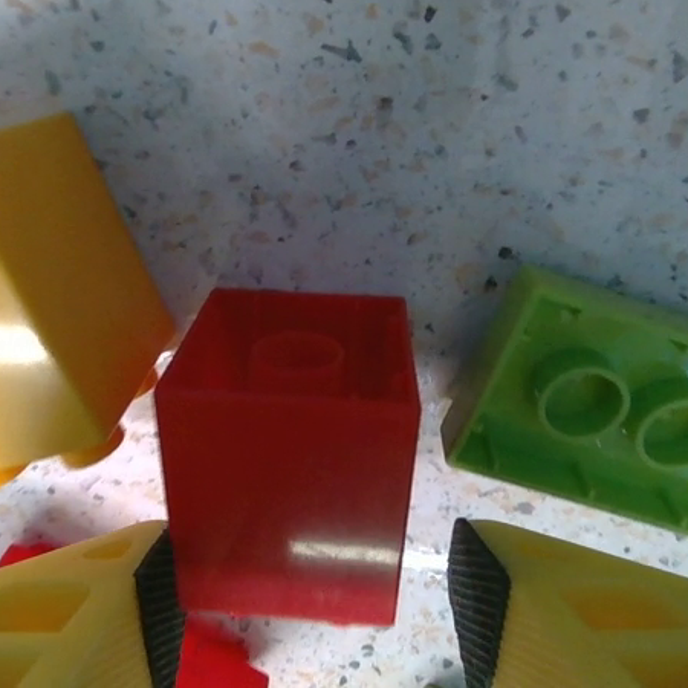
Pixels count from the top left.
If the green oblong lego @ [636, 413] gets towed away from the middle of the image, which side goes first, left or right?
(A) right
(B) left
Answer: A
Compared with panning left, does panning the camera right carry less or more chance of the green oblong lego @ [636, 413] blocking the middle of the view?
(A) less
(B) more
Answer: B
